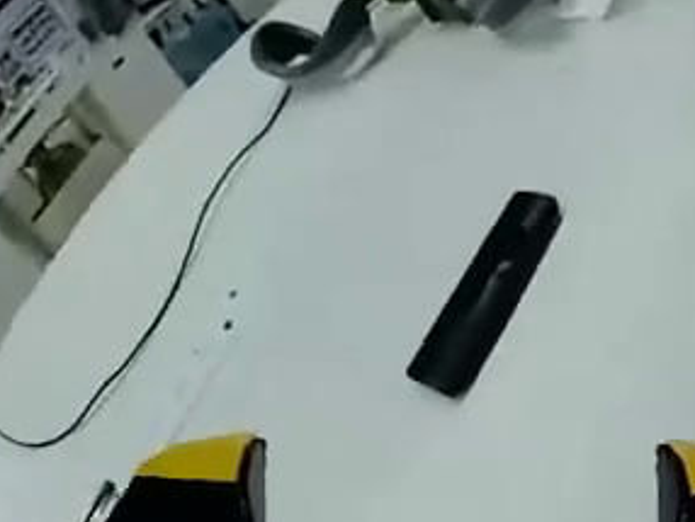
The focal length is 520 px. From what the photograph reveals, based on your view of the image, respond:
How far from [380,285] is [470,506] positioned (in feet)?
0.584

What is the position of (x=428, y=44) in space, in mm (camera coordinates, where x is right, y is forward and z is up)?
(88, 550, 249)

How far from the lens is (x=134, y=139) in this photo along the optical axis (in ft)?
7.457

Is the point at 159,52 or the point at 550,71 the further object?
the point at 159,52

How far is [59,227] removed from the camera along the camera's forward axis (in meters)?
2.916

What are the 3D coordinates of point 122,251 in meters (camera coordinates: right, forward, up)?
(-0.318, 0.674, 0.004)

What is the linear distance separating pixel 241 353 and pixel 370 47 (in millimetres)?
421

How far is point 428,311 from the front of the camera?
1.125 ft

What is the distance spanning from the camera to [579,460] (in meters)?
0.234

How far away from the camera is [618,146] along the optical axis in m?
0.326

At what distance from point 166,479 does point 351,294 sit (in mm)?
301

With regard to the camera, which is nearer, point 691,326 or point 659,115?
point 691,326

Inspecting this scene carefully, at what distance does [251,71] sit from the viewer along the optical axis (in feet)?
2.647

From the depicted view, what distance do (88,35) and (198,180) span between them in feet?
8.516

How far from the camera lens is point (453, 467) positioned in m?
0.273

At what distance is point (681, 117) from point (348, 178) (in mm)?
297

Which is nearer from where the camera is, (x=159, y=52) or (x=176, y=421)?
(x=176, y=421)

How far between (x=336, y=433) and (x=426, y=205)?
189mm

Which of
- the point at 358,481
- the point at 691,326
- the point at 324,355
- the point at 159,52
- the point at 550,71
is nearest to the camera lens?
the point at 691,326

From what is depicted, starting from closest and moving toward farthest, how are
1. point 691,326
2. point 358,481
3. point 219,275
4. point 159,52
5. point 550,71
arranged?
point 691,326, point 358,481, point 550,71, point 219,275, point 159,52

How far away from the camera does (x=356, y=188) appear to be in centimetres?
46.5

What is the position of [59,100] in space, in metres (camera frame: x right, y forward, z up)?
(-1.468, 2.168, 0.703)

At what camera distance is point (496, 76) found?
44.9 centimetres
